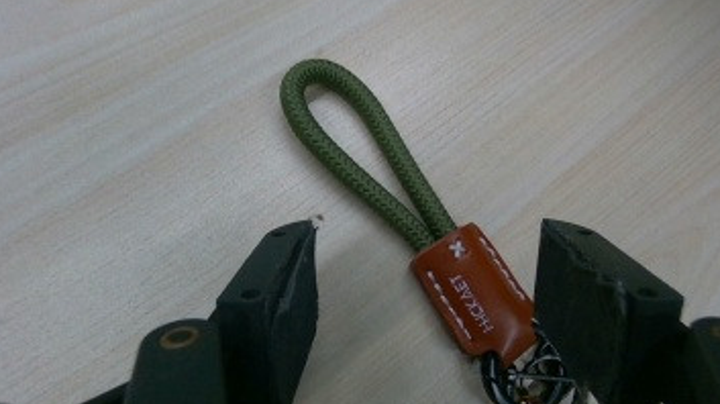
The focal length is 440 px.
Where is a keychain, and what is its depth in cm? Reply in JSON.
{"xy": [449, 272], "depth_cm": 12.3}
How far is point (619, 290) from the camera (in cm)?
7.0
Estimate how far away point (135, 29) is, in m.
0.131
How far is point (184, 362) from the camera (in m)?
0.060
